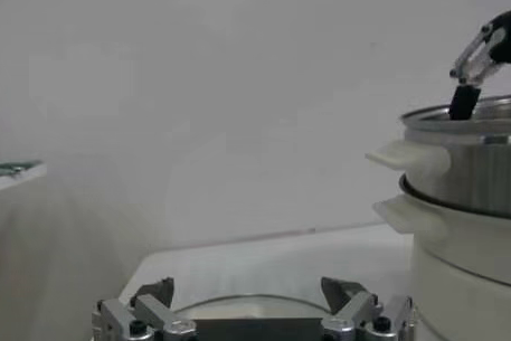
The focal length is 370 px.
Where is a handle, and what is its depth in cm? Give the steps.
Position in the image: (413, 219)
Endpoints: (403, 232), (419, 205)
Span in pixels = √((419 − 403)² + (232 − 205)²) = 31 px
Real span ≈ 2.9 cm
Distance = focal length × real span / span in pixels = 370 × 2.9 / 31 = 34.6 cm
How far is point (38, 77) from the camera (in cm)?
67.3
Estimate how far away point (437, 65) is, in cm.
61.8
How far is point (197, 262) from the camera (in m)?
0.654
